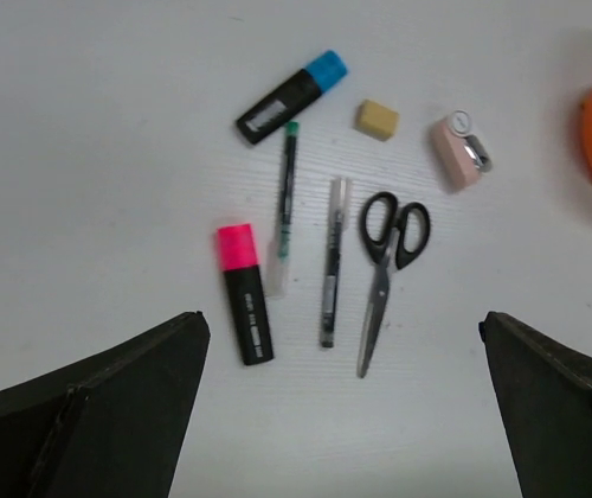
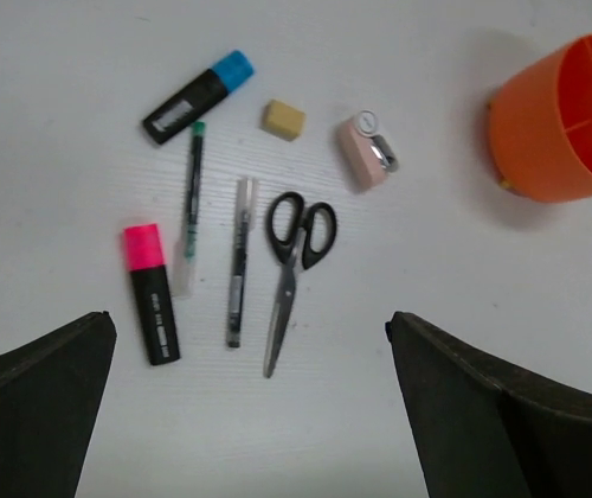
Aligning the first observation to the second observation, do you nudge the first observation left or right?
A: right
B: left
B
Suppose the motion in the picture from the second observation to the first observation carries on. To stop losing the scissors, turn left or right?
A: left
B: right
B
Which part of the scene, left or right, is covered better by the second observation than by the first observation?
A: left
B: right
B
